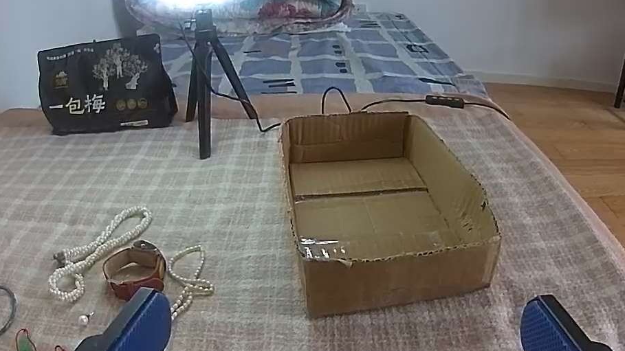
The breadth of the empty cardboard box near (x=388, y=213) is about 19.4 centimetres.
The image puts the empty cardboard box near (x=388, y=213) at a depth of 44.4 centimetres.
